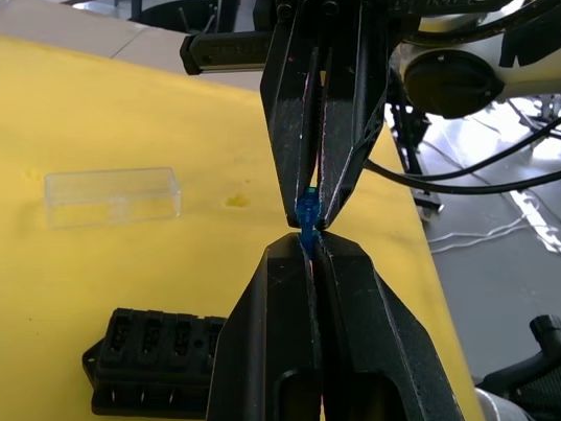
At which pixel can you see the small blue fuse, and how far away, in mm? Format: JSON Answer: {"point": [306, 215], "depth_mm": 89}
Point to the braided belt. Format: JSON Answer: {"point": null}
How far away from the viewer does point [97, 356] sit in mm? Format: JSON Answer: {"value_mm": 198}
